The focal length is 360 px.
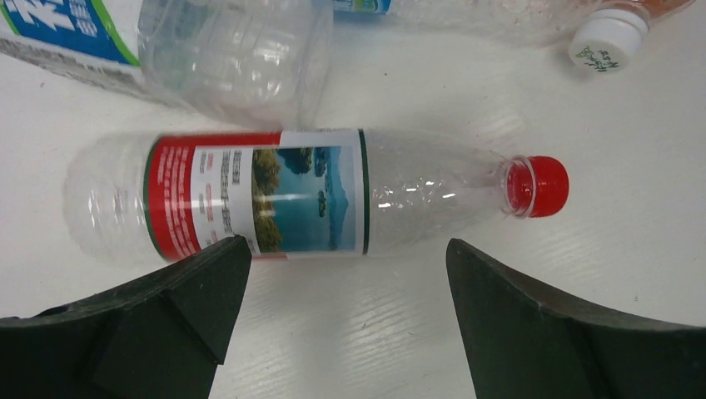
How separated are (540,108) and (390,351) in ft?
0.574

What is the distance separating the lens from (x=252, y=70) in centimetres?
17.0

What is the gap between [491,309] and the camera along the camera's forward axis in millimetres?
97

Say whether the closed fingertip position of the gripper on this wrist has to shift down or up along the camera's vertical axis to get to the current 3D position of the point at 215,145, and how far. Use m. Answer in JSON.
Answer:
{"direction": "up", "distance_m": 0.042}

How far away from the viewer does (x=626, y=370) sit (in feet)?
0.167

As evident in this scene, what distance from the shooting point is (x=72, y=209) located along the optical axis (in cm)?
20.5

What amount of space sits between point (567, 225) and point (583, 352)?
0.192 metres

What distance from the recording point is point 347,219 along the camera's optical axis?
153 mm

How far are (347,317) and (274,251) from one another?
0.081 meters

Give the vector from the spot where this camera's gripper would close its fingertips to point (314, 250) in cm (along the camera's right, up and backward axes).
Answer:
(-1.5, -0.4, -1.2)

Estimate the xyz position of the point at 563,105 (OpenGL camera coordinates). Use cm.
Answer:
(12.7, 6.1, -22.1)

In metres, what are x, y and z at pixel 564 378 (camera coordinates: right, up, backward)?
(0.037, -0.031, -0.064)

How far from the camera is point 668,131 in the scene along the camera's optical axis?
0.227m

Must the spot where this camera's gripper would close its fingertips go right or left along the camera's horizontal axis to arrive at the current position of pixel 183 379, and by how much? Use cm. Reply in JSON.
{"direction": "left", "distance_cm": 4.2}

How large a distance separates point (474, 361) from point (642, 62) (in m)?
0.227

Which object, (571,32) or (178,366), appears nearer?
(178,366)

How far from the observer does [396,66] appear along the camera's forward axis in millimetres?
214

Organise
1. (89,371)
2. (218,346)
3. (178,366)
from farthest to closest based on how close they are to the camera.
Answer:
1. (218,346)
2. (178,366)
3. (89,371)

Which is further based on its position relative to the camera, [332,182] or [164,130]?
[164,130]

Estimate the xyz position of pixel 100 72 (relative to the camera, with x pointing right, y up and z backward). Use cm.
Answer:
(-11.1, 5.7, -15.4)

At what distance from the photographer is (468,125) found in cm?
21.8

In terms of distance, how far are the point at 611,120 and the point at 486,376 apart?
0.657ft

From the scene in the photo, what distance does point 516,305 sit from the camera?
0.082 metres

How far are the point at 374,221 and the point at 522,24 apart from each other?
16.0 cm

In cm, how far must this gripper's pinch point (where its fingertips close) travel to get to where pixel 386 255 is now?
7.3

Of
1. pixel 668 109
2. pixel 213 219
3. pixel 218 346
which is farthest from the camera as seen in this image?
pixel 668 109

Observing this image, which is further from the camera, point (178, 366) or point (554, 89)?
point (554, 89)
